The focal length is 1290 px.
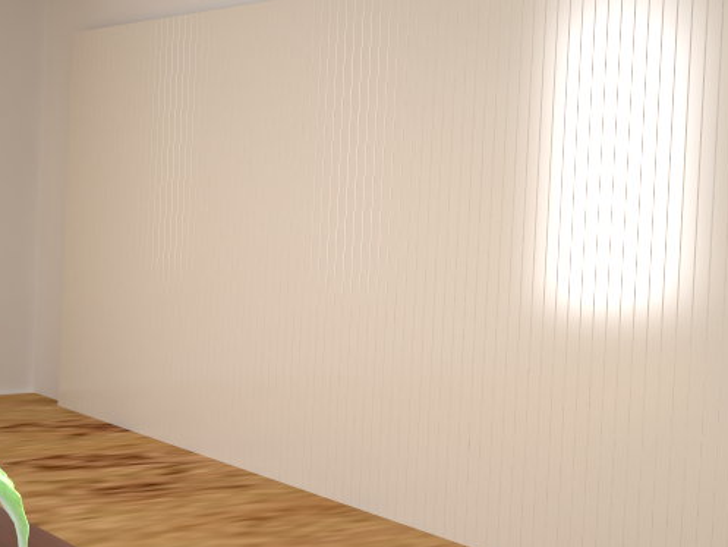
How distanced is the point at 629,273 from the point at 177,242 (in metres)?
2.56

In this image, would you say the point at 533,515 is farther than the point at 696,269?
Yes

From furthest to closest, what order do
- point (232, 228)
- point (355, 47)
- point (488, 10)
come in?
point (232, 228), point (355, 47), point (488, 10)

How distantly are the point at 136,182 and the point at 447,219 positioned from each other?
216 centimetres

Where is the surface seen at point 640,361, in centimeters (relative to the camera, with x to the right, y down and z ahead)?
(81, 26, 385)

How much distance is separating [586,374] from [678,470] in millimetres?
419

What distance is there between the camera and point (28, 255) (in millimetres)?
7097

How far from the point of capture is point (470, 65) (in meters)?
4.39

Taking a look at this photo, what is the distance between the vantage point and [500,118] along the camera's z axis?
14.0 feet

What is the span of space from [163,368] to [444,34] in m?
2.27

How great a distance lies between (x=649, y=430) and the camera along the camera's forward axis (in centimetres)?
383

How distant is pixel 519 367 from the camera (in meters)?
4.23

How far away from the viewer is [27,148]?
23.1ft

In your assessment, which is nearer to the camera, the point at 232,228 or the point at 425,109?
the point at 425,109

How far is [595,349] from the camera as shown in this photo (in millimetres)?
3979

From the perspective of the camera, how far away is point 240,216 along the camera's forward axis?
5454 mm

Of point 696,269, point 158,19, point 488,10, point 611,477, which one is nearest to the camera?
point 696,269

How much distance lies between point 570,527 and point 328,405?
4.07 ft

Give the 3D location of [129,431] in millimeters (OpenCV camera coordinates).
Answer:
(-1112, 749, 6132)

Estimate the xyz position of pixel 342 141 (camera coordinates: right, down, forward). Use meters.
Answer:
(-0.08, -0.50, 4.93)

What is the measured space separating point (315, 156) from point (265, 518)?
4.60ft

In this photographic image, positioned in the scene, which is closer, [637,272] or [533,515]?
[637,272]

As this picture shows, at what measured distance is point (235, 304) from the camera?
549 cm
